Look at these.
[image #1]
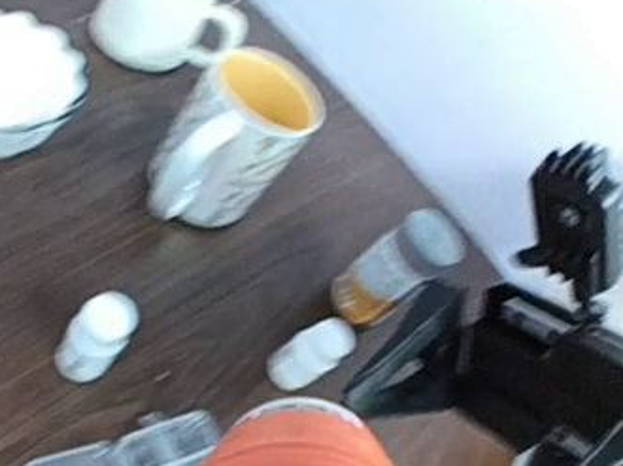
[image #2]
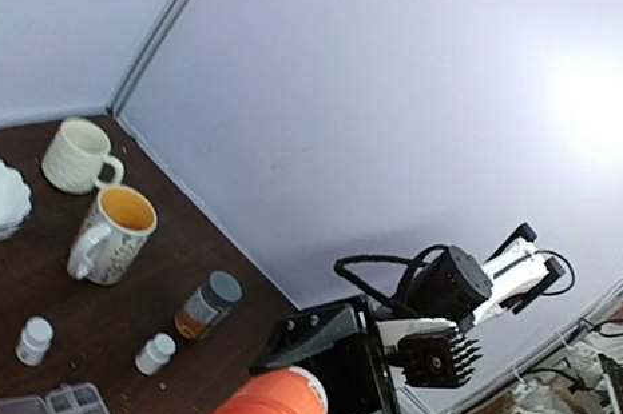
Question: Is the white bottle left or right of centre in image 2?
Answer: left

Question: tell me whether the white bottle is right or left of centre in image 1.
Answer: left

